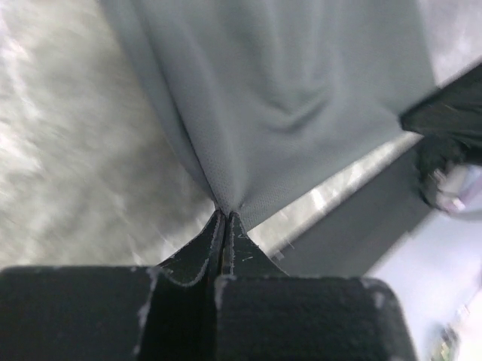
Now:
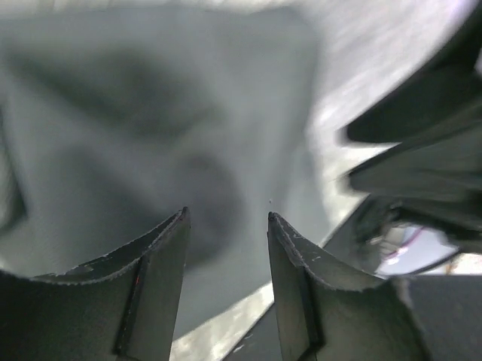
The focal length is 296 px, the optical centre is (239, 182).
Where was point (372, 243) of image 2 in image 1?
[432, 182]
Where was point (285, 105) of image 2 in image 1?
out of view
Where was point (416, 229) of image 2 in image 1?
[477, 185]
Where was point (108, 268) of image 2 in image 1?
on the gripper
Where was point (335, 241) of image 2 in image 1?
[396, 164]
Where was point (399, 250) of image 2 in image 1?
[455, 201]
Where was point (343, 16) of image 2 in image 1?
out of view
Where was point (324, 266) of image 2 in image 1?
on the gripper
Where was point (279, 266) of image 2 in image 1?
on the gripper
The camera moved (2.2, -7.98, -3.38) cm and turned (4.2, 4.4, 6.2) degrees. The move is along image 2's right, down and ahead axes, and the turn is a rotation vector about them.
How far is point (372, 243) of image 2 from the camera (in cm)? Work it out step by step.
In image 1: (432, 182)
Lens distortion: small
With the camera's turn undone = (432, 182) rotated by (-4.2, -4.4, -6.2) degrees = (401, 184)
Disparity in y = 184 - 243 = -59 px
Pixels from centre = 184 - 182 = 2 px
Depth = (focal length × move down - pixels from centre × move ahead) / disparity = (296 × (-7.98) - 2 × (-3.38)) / (-59) = (-2362.08 - (-6.76)) / (-59) = -2355.32 / (-59) = 39.9 cm
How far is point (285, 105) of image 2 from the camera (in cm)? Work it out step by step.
In image 1: out of view, so can't triangulate
Depth by eye ≈ 25.4 cm
